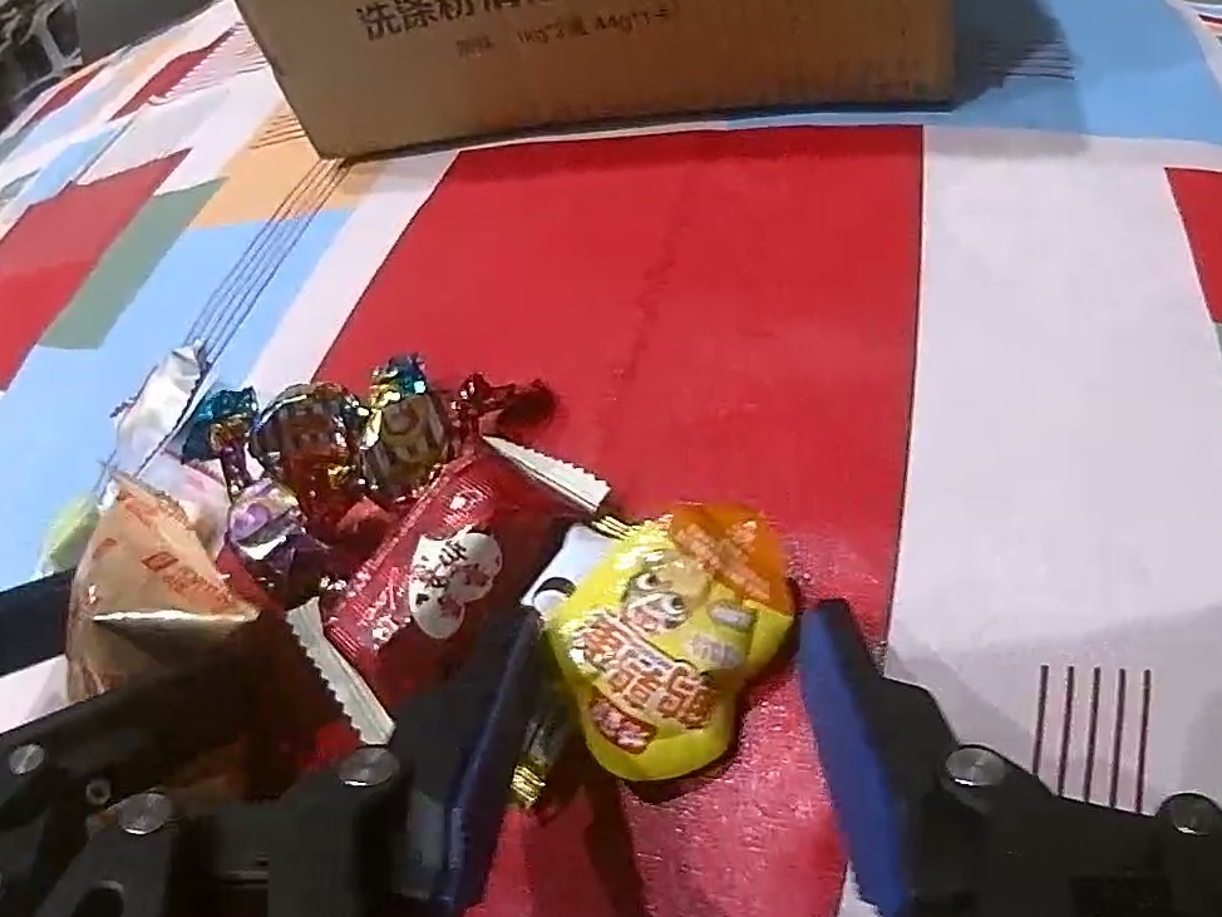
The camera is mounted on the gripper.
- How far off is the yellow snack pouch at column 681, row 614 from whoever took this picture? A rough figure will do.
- The camera is 12 cm from the yellow snack pouch at column 681, row 614.
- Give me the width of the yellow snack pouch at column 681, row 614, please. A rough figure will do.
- About 4 cm.
